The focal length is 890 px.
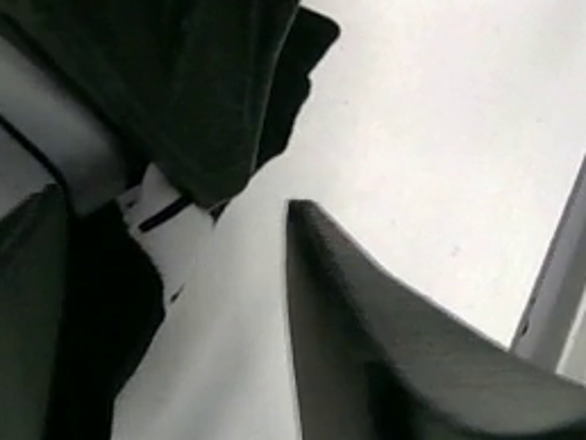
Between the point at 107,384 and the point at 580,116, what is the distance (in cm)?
16.8

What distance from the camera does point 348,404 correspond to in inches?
3.27

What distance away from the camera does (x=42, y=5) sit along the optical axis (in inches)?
4.46

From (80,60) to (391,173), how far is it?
120mm

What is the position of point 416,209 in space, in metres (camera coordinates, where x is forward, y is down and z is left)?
(0.236, -0.003, -0.032)

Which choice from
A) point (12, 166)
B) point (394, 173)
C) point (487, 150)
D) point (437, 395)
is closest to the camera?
point (437, 395)

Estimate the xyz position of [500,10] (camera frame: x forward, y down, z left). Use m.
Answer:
(0.261, -0.062, -0.061)

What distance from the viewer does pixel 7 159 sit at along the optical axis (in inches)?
6.92

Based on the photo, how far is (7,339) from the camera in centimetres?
10.6

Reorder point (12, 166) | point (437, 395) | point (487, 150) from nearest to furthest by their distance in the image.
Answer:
point (437, 395) → point (12, 166) → point (487, 150)

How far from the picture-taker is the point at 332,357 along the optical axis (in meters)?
0.093

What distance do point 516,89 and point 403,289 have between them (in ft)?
0.557

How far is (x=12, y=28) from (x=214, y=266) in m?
0.079

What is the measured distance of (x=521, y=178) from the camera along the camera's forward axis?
0.850ft

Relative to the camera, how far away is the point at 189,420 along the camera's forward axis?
19.5 cm

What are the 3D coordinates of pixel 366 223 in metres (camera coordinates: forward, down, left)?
(0.226, 0.000, -0.018)

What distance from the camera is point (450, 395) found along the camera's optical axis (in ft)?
0.247

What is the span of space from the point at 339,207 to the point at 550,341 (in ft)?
0.258

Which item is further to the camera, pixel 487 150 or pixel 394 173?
pixel 487 150

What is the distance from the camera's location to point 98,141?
7.35 inches

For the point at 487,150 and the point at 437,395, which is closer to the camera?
the point at 437,395

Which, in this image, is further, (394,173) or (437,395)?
(394,173)

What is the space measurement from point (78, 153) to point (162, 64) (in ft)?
0.179
